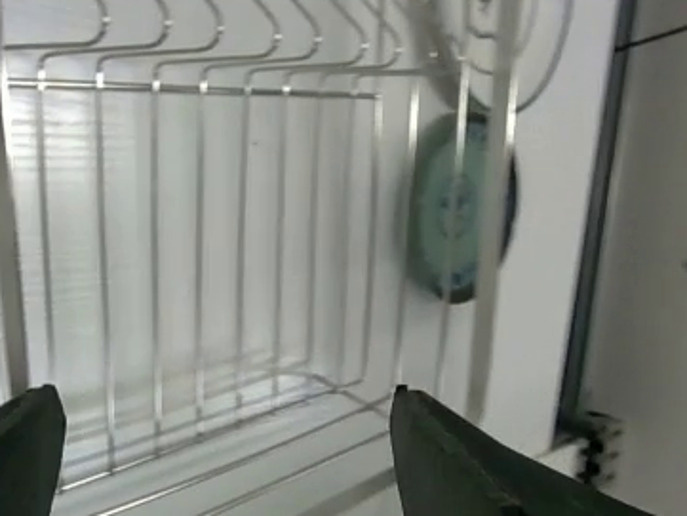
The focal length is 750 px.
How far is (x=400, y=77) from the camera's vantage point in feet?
1.782

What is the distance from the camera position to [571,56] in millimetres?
739

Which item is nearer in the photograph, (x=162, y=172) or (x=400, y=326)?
(x=162, y=172)

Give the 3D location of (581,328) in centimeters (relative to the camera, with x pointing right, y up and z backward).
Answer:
(31.0, -9.4, -101.7)

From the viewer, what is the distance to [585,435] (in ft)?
3.063

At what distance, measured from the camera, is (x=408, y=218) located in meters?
0.572

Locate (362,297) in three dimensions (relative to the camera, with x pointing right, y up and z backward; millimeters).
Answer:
(13, -29, -542)

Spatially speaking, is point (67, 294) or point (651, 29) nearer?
point (67, 294)

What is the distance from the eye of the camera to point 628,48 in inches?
39.65

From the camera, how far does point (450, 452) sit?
105mm

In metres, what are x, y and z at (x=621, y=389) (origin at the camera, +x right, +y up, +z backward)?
(0.363, -0.175, -1.018)

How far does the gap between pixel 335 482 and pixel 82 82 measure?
34.3 cm

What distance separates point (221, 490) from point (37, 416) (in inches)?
14.08

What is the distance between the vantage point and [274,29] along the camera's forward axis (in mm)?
437

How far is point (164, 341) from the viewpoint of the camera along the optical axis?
0.408 meters

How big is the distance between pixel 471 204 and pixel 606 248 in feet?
1.512

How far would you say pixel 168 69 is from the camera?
388 millimetres

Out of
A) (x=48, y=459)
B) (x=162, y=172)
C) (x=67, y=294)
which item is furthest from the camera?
(x=162, y=172)

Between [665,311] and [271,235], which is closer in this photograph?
[271,235]

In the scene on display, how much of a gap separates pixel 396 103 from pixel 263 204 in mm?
144

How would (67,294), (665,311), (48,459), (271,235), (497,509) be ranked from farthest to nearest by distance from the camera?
(665,311) → (271,235) → (67,294) → (48,459) → (497,509)

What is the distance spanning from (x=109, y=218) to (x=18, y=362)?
146 mm

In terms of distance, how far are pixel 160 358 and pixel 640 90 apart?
0.803 metres
